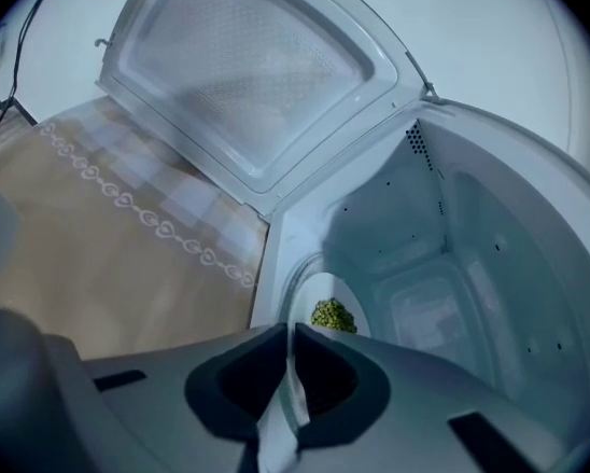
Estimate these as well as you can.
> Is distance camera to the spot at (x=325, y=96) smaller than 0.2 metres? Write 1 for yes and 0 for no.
1
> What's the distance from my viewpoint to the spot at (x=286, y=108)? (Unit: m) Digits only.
0.138
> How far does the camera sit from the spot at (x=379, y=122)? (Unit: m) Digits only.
0.126
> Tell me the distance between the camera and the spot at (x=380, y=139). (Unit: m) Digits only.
0.134
